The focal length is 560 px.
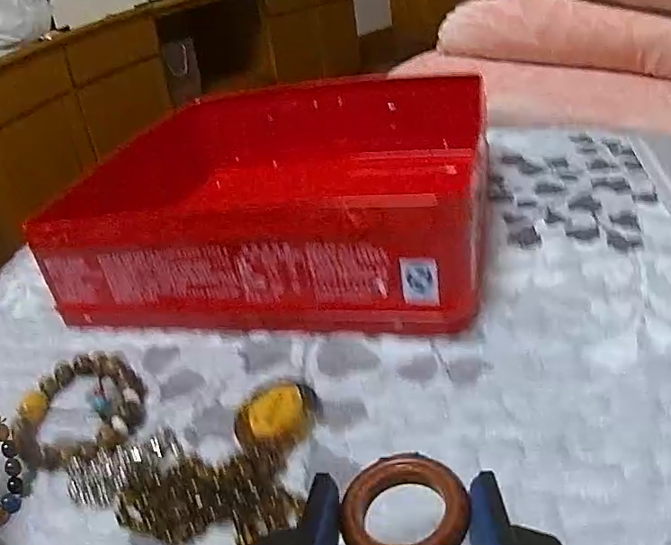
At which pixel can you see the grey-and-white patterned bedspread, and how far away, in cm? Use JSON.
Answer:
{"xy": [627, 397], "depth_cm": 19.1}

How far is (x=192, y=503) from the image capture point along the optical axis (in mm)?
177

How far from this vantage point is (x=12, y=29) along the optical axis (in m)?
1.398

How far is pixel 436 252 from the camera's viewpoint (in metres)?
0.223

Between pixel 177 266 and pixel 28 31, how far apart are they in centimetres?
168.6

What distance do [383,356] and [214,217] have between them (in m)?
0.096

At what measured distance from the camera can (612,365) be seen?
20.8 centimetres

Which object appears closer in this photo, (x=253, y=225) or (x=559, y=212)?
(x=253, y=225)

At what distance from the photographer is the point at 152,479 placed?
0.185 meters

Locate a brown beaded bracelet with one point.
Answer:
(84, 412)

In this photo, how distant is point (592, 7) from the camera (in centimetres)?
80.3

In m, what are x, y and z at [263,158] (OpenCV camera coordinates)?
(-0.062, -0.098, 0.468)

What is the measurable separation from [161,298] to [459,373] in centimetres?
15.3

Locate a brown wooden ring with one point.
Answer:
[405, 514]

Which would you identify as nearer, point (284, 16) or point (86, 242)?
point (86, 242)

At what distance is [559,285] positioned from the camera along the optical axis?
0.261 meters

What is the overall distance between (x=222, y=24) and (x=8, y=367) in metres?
2.318

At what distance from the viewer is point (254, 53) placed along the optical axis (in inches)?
91.03

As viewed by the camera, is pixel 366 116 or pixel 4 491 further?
pixel 366 116

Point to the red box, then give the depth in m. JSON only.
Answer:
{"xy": [268, 217], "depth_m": 0.233}

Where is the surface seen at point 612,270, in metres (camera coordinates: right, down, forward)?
(0.144, -0.005, 0.266)
